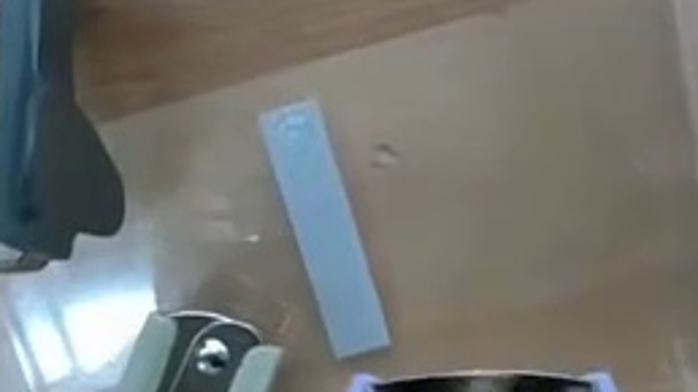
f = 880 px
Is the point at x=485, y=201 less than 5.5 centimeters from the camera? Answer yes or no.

no

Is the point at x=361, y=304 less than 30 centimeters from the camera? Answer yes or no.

yes

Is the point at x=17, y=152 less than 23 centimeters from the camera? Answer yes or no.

yes

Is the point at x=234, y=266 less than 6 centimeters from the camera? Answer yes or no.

no

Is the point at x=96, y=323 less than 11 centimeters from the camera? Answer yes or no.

no

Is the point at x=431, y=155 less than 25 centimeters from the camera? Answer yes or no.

yes

